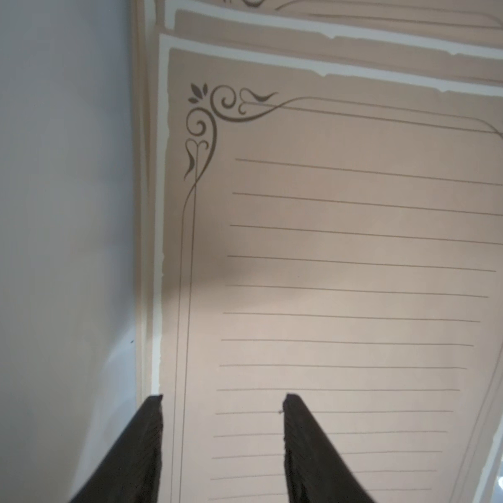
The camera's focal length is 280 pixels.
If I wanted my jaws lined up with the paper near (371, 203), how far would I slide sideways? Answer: Right 6.2 centimetres.
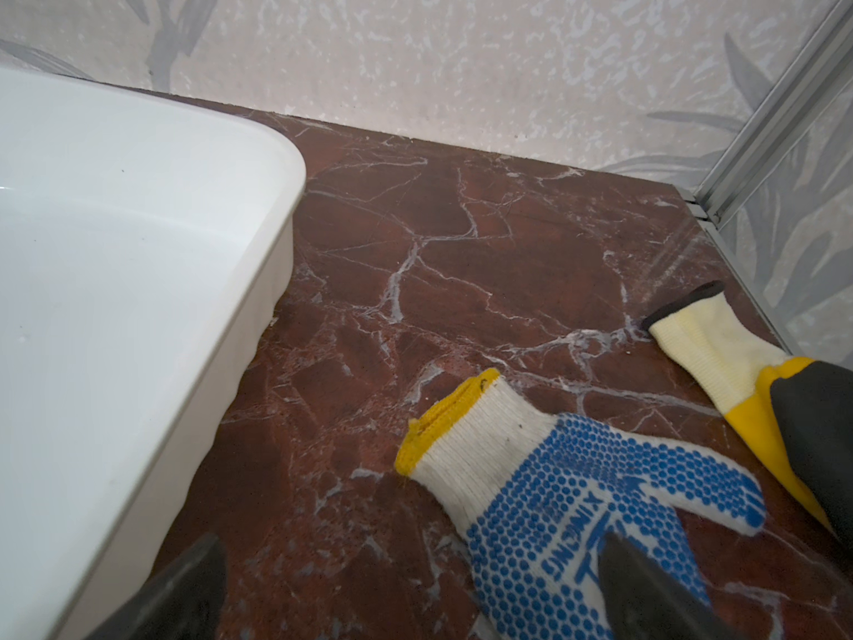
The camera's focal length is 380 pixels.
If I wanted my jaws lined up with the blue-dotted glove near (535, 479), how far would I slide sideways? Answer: Right 5.5 centimetres.
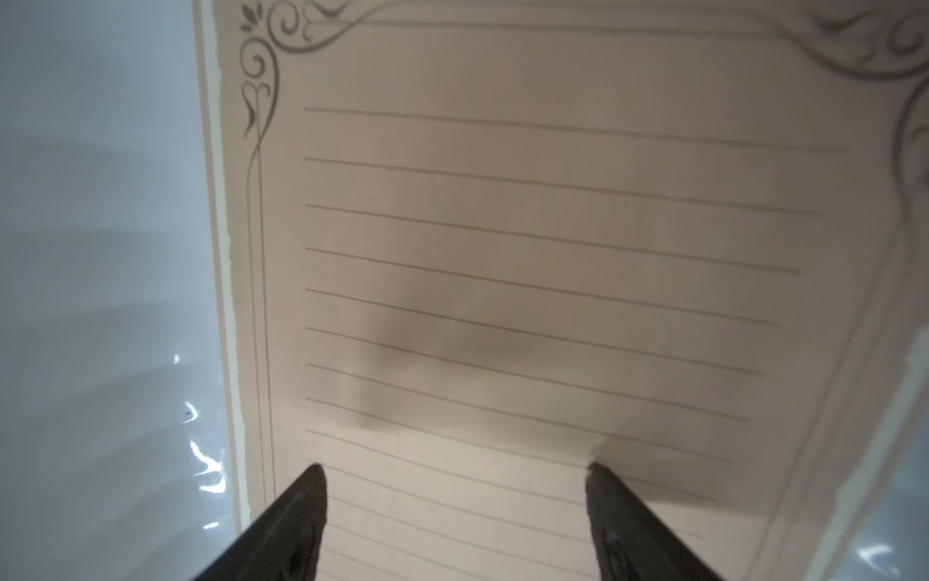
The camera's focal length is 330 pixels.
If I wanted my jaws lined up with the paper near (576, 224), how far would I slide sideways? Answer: Right 2.9 centimetres.
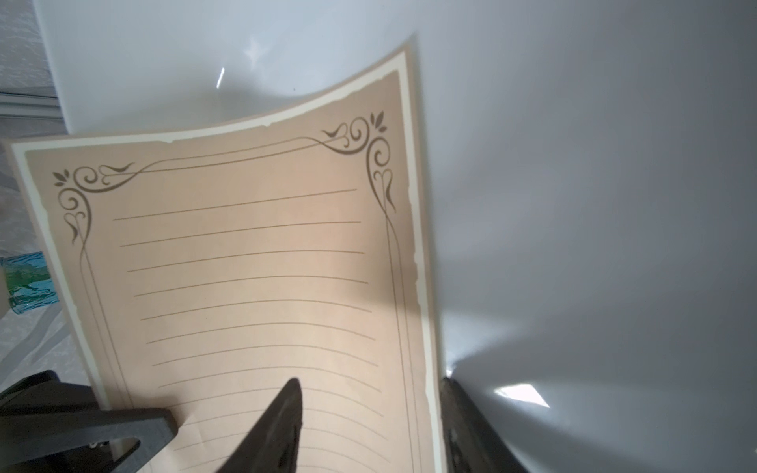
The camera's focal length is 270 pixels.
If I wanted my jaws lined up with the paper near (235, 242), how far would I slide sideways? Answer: Left 6.5 centimetres.
